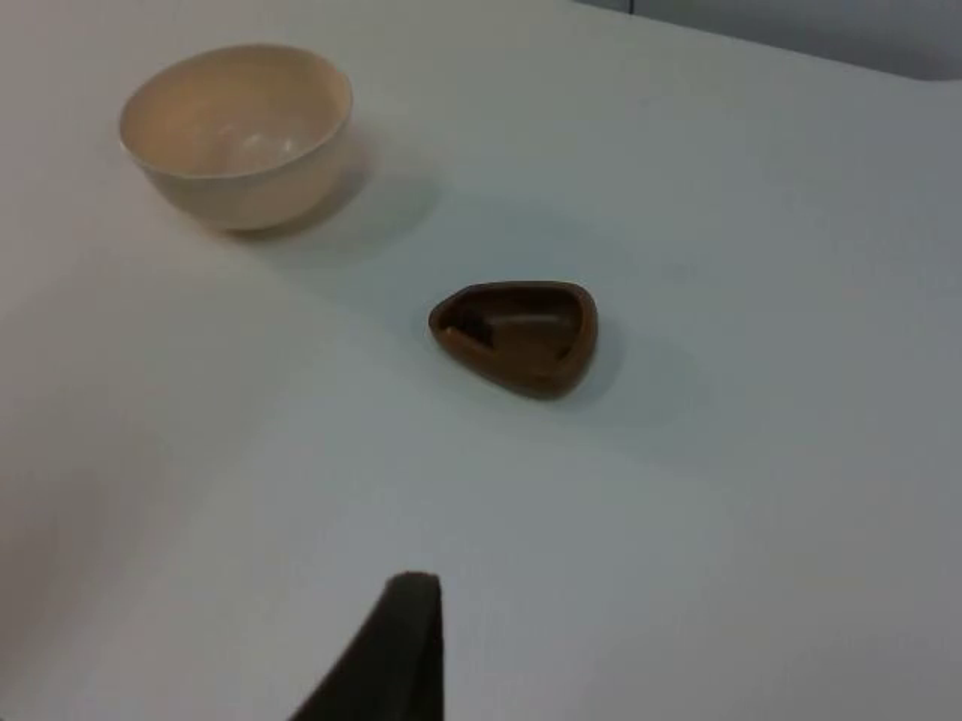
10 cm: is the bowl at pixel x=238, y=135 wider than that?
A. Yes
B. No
A
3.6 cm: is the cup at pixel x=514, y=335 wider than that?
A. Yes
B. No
A
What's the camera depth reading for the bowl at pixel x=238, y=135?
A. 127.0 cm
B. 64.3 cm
B
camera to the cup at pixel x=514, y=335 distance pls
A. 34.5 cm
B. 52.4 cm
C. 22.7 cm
B
